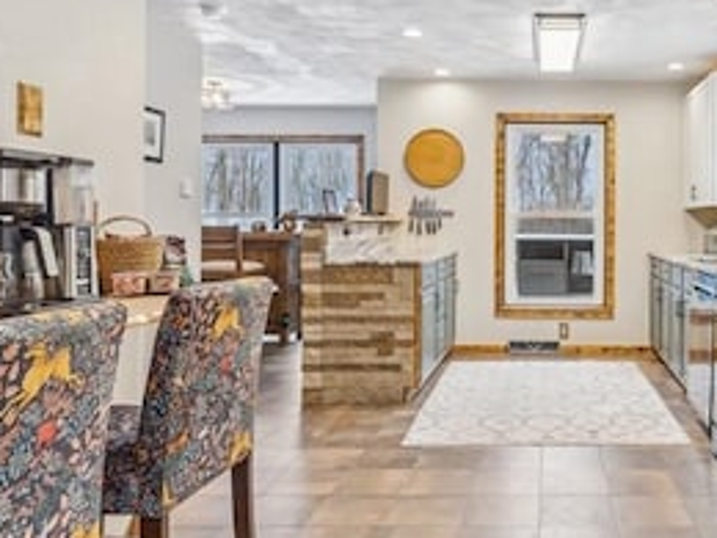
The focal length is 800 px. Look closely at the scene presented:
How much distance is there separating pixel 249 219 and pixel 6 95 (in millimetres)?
7459

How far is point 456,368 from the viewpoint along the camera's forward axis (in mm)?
6317

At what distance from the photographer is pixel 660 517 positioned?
10.0 feet

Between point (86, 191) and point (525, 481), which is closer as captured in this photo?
point (86, 191)

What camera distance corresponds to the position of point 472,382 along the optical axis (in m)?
5.77

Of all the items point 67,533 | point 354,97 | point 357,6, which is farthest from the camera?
point 354,97

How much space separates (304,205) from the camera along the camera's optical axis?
9.73 m

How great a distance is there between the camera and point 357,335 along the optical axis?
205 inches

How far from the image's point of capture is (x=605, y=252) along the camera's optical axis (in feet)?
22.5

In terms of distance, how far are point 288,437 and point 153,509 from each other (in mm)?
2554

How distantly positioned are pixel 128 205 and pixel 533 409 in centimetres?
281

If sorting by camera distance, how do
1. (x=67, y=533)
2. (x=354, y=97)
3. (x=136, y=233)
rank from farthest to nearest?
(x=354, y=97) → (x=136, y=233) → (x=67, y=533)

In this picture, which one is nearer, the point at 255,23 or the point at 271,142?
the point at 255,23

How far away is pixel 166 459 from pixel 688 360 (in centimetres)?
369

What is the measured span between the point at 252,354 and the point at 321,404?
2933 millimetres

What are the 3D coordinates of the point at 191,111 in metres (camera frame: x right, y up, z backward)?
(-0.97, 0.99, -5.29)

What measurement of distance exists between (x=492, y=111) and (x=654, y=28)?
228cm

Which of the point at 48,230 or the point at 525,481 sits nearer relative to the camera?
the point at 48,230

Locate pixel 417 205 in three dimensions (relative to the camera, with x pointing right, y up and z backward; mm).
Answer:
(557, 566, -7076)

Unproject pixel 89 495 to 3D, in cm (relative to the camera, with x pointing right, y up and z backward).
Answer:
(-48, -42, -170)

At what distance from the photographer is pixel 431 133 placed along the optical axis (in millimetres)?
7098

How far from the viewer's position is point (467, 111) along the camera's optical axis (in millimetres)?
7044

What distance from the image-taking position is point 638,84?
669cm
